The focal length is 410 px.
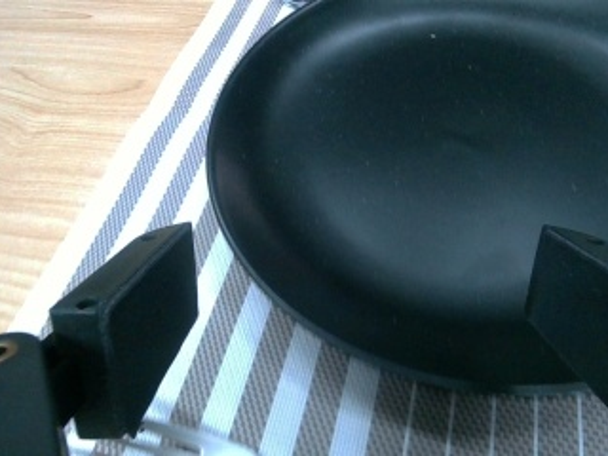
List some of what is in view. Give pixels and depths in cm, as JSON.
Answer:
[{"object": "mat", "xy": [232, 379], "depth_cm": 15.0}, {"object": "plate", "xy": [496, 162], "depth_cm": 17.2}]

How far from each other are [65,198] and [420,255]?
172 mm

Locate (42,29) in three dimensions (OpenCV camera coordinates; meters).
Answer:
(-0.181, -0.138, 0.292)

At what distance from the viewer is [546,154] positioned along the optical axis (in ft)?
0.56

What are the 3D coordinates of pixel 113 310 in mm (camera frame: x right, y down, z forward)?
(-30, 13, 66)

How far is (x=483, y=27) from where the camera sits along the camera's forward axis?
0.688ft

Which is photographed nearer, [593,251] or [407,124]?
[593,251]

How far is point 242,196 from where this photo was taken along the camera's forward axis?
166 mm

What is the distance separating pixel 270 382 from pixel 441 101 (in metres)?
0.15

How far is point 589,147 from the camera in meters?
0.17

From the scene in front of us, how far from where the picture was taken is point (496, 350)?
12.7 cm

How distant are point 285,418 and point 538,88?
180 mm

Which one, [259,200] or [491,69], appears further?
[491,69]

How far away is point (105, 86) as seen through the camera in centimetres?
24.9

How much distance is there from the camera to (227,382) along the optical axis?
0.15 metres

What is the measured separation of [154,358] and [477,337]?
3.99 inches

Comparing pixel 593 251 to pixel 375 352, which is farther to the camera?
pixel 375 352

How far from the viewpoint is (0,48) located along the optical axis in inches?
11.30
